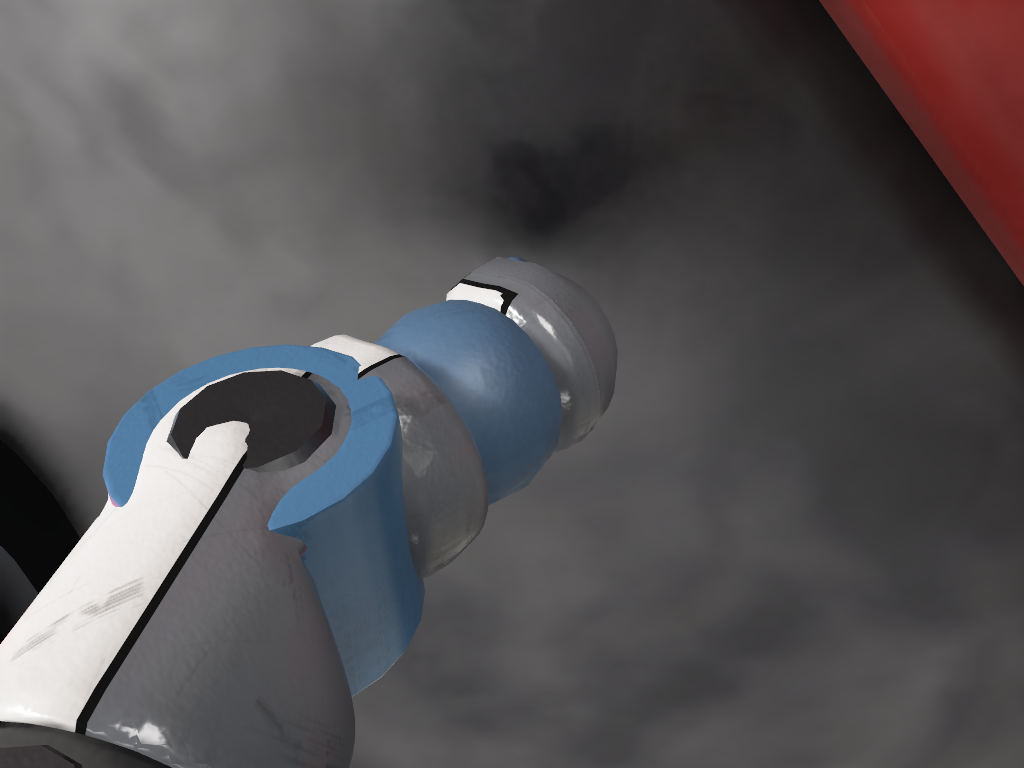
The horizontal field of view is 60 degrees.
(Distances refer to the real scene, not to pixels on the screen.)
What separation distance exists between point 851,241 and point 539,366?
0.07m

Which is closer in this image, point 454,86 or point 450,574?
point 454,86

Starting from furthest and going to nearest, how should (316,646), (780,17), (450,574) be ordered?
(450,574)
(780,17)
(316,646)

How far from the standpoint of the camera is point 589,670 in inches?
7.65

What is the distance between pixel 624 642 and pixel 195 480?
13.5cm

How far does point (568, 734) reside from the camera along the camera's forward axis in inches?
8.21

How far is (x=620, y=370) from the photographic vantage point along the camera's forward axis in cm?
14.8

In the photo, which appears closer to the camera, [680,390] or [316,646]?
[316,646]

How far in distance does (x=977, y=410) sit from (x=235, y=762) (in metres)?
0.14

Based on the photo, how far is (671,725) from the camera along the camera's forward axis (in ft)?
0.68

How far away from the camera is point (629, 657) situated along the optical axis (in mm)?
192

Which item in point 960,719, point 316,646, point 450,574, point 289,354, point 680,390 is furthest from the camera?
point 960,719

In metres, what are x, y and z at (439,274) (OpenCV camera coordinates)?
(-0.011, -0.017, 0.136)

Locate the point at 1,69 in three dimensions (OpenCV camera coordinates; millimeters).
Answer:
(-68, -42, 118)

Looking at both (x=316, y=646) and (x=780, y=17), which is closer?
(x=316, y=646)

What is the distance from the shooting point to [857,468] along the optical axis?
0.16m

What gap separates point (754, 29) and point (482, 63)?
0.04m

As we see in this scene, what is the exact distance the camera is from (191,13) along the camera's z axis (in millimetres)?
114

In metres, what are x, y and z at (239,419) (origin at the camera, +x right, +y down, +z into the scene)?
(-0.025, 0.003, 0.080)

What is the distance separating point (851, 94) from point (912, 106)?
0.068ft

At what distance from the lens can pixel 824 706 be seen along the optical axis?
20.3 centimetres

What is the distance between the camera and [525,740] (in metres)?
0.21

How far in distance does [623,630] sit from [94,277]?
0.12 meters
